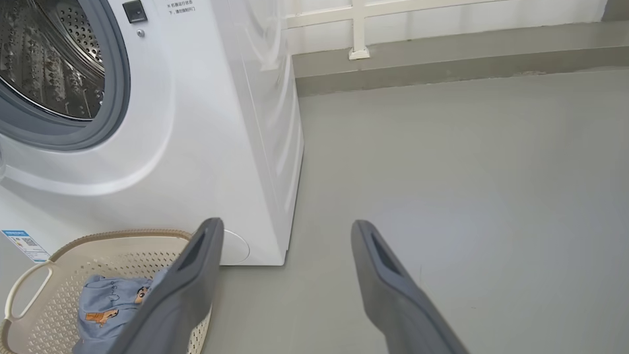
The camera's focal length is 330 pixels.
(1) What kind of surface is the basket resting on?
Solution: a smooth grey floor
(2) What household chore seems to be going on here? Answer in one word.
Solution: laundry
(3) Is the spot at pixel [553, 320] more distant from the camera than 90cm? Answer yes or no.
Solution: No
(4) How far away does the spot at pixel [286, 121] sit from the point where this was shot?
Solution: 64.0cm
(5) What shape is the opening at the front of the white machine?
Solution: round
(6) Quick one: depth of the low kerb at [482, 63]?
Solution: 105.0cm
(7) how far away is the spot at pixel [540, 205] from the camera in this shot
Solution: 65.1cm
